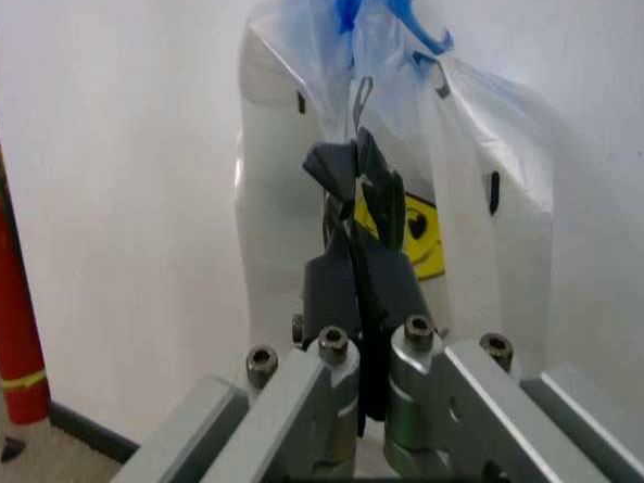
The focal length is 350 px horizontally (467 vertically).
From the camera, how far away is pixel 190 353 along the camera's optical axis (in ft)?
1.91

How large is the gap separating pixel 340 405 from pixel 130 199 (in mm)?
595

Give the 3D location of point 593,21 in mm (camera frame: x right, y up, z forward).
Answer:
(233, 142, 306)

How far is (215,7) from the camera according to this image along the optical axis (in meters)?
0.45

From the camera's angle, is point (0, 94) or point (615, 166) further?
point (0, 94)

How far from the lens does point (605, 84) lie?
31.1cm

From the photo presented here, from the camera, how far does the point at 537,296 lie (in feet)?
1.03

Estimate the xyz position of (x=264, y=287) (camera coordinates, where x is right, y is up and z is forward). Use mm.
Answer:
(-75, -44, 452)

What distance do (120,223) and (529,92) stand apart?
610mm

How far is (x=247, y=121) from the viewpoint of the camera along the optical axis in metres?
0.46

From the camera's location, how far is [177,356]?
1.959 ft

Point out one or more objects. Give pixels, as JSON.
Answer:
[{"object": "yellow smiley", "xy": [413, 227]}]

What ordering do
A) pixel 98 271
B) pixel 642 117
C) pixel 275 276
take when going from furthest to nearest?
1. pixel 98 271
2. pixel 275 276
3. pixel 642 117

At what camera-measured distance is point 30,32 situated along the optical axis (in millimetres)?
599

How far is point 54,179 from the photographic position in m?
0.65

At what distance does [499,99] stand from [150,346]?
0.61m

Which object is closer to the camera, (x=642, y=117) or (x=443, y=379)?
(x=443, y=379)

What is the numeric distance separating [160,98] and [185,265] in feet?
0.63
